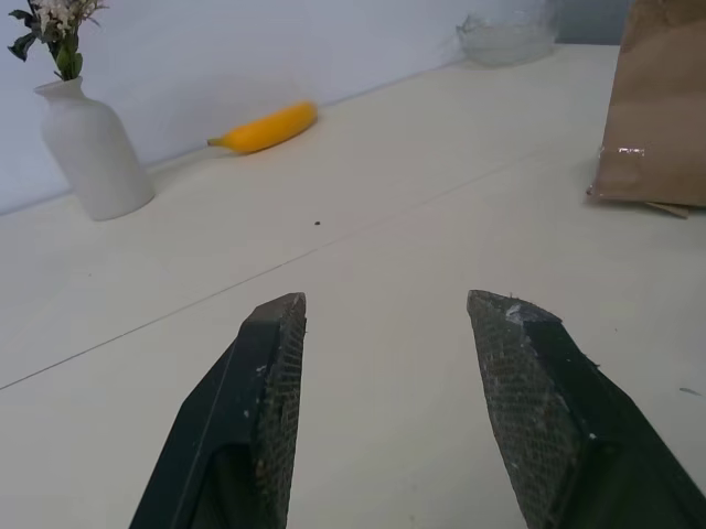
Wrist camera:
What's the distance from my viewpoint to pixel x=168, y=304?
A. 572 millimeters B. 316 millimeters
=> B. 316 millimeters
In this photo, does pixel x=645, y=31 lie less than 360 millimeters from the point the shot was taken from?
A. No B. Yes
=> B. Yes
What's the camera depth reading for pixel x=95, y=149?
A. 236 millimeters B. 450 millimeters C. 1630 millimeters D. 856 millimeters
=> B. 450 millimeters
